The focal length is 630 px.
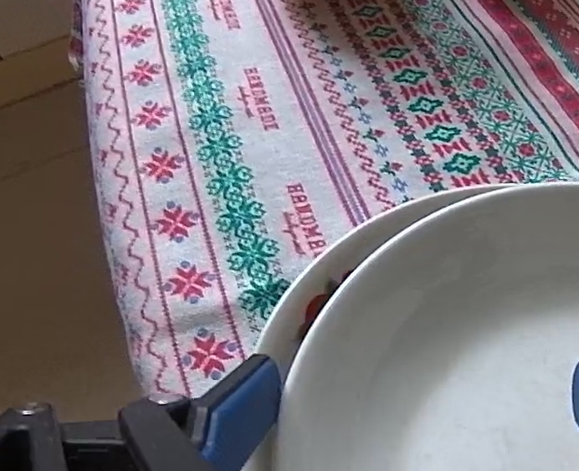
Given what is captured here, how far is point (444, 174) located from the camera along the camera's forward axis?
0.243 metres

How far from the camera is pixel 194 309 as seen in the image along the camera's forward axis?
215 millimetres

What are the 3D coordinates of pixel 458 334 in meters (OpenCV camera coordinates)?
(0.048, 0.029, 0.173)

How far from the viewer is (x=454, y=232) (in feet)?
0.566

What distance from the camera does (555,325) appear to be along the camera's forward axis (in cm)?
17.5

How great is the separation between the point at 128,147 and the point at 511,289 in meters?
0.164

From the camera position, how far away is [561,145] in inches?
9.88

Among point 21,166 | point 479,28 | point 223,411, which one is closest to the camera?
point 223,411

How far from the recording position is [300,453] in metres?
0.140

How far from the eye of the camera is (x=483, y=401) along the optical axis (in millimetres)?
166

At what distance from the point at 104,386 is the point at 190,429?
74.2cm

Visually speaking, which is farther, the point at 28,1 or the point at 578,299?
the point at 28,1

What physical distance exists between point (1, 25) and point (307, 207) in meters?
0.912

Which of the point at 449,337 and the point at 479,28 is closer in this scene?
the point at 449,337

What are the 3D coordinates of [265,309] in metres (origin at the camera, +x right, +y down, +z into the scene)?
(-0.009, 0.025, 0.214)

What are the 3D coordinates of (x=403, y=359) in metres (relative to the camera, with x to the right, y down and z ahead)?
(0.030, 0.034, 0.166)

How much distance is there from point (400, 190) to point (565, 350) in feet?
0.310

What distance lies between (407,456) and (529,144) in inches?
6.06

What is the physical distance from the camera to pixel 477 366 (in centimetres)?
17.1

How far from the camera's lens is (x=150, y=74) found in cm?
27.7

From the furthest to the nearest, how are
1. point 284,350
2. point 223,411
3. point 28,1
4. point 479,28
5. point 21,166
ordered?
point 21,166 > point 28,1 > point 479,28 > point 284,350 > point 223,411

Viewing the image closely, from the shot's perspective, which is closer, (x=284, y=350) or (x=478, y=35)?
(x=284, y=350)
